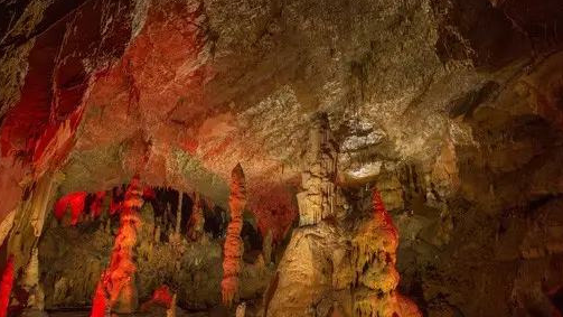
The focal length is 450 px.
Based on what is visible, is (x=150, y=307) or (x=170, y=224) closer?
(x=150, y=307)

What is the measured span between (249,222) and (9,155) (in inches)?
643

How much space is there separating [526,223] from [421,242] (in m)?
4.09

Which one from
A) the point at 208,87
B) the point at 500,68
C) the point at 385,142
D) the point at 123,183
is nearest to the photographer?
the point at 500,68

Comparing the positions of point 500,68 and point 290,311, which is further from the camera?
point 290,311

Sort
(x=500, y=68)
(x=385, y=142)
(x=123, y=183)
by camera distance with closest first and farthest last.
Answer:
(x=500, y=68), (x=385, y=142), (x=123, y=183)

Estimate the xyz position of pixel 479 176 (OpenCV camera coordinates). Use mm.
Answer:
(5956, 540, 13124)

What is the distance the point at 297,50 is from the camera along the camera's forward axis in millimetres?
10945

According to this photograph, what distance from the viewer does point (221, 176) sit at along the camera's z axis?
55.3 ft

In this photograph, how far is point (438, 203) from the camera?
49.2 ft

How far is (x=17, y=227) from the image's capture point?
38.8 ft

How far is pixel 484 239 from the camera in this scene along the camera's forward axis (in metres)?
12.7

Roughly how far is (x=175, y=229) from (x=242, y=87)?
38.0 feet

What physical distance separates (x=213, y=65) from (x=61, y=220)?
1356 centimetres

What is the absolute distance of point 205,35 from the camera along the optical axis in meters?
10.1

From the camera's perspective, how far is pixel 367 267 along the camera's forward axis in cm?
1134

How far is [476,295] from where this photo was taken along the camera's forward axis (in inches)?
487

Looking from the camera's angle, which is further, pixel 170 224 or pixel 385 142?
pixel 170 224

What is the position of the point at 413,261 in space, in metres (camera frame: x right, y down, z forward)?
(4.43, 3.45, 14.76)

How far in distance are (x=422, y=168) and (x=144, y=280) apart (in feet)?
40.5

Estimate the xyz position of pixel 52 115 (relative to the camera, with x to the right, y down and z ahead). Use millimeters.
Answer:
(-3681, -682, 7569)

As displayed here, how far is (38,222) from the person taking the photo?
13682 mm

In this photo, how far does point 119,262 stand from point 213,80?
21.7ft
